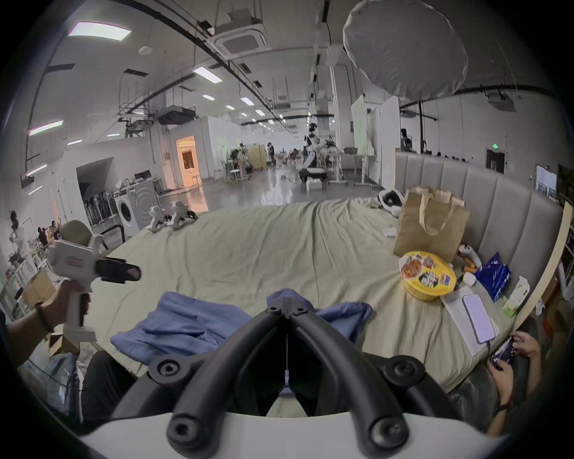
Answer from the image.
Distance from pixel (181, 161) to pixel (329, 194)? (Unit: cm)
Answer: 682
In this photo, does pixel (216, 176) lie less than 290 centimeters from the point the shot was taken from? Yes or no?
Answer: no
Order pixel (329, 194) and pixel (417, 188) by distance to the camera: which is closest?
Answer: pixel (417, 188)
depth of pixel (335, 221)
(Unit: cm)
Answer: 84
